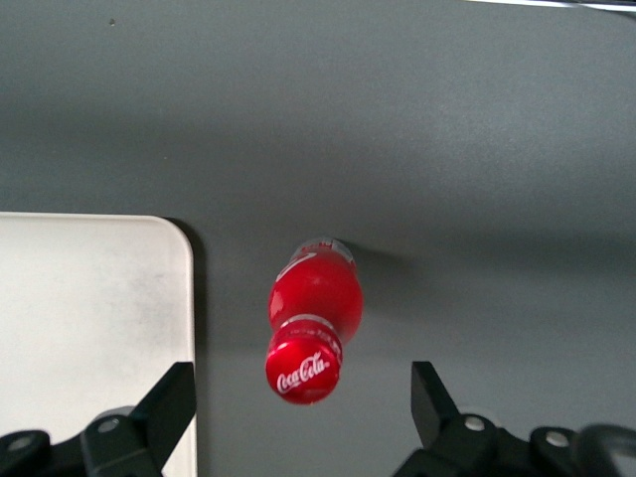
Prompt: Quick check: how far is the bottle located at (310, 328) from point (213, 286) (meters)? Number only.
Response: 0.184

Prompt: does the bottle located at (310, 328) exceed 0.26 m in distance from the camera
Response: No

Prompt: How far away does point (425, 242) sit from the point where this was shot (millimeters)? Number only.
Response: 304

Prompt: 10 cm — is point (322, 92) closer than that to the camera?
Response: No

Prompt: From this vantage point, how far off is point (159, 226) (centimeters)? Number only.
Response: 30.3

